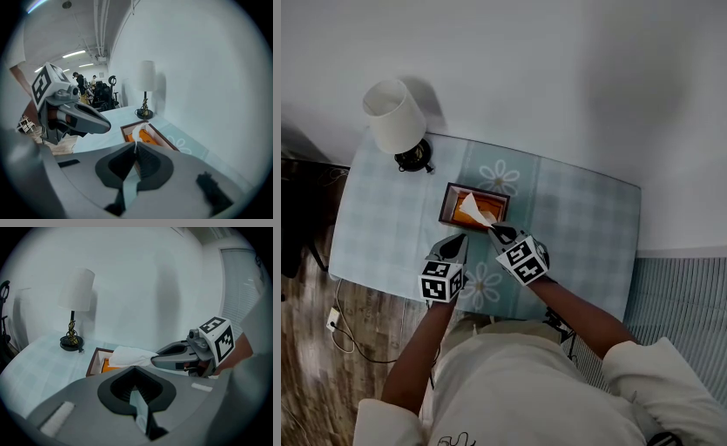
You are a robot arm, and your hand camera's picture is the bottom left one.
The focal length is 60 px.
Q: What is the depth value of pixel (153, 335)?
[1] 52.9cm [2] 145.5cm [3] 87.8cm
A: [1]
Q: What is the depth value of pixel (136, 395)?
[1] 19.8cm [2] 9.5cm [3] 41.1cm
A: [1]
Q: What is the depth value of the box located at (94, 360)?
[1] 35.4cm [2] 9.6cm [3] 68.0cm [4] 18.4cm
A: [4]
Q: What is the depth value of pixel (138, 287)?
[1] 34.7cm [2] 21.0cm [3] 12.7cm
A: [1]
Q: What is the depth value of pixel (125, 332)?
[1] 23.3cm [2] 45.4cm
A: [2]
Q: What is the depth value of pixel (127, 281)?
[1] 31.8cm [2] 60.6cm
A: [1]
